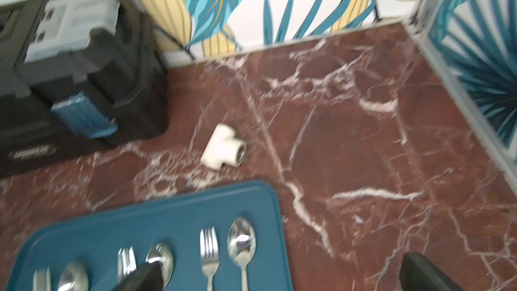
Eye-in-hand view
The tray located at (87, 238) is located 41cm from the end effector's fingertips.
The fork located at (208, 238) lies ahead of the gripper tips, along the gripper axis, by 18cm.
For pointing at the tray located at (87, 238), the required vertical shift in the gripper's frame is down.
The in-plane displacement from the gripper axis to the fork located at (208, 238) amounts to 10cm to the left and 21cm down.
